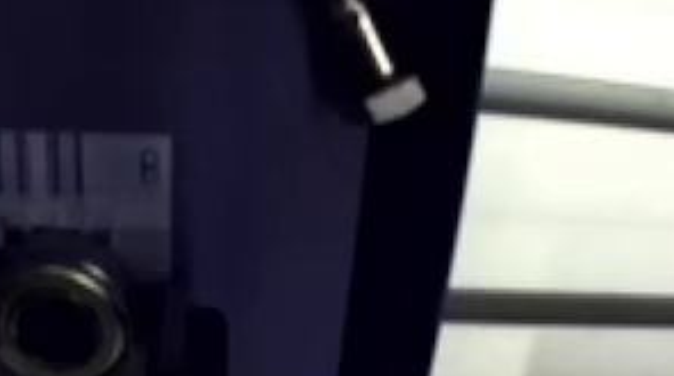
does the surface at (415, 85) sit further than 60 mm away from the lens
True or false?
True
How far is the surface at (51, 19) from where the picture was taken? Reply in plain English.
It's roughly 150 mm from the lens.
Check if the surface at (499, 238) is closer to camera than the surface at (244, 128). True or false?
False
I need to know which is nearer the camera, the surface at (606, 78) or the surface at (401, 80). Reply in plain English.
The surface at (401, 80), it seems.
Depth of the surface at (253, 265) from the viewer? Reply in plain English.
Roughly 175 mm from the viewpoint.
How far off is the surface at (415, 85) from the surface at (253, 265)? Reply in plain English.
They're about 54 mm apart.
The surface at (51, 19) is how far from the surface at (606, 78)? Reply in plain English.
I'd say 110 mm.
